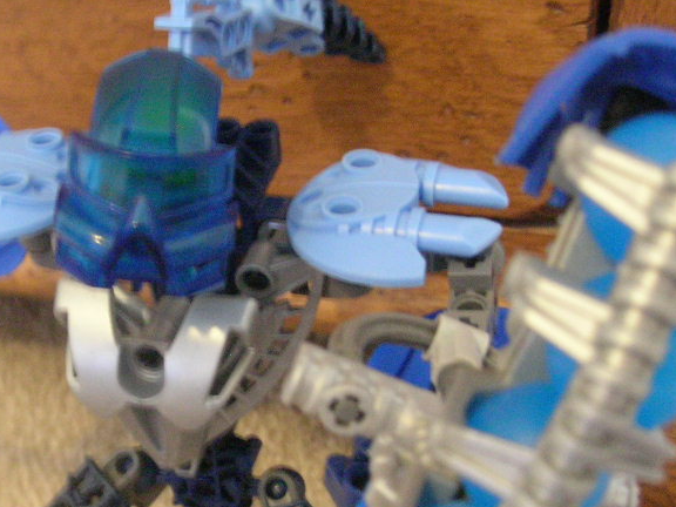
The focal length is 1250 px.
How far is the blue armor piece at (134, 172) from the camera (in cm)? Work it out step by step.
Opposite edges: (158, 49), (158, 294)
Physical size ≈ 4.3 cm
Apparent size = 294 - 49 = 245 px
Distance from the camera = focal length · physical size / apparent size = 1250 · 4.3 / 245 = 21.9 cm
